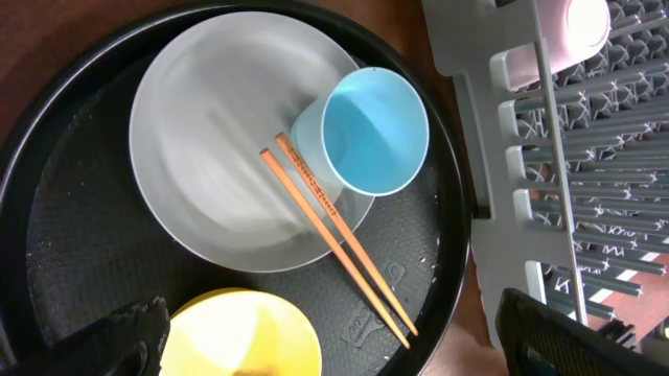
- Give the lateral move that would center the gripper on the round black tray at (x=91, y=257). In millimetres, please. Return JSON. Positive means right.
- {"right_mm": -158}
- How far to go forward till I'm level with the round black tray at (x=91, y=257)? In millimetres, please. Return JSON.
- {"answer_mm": 105}
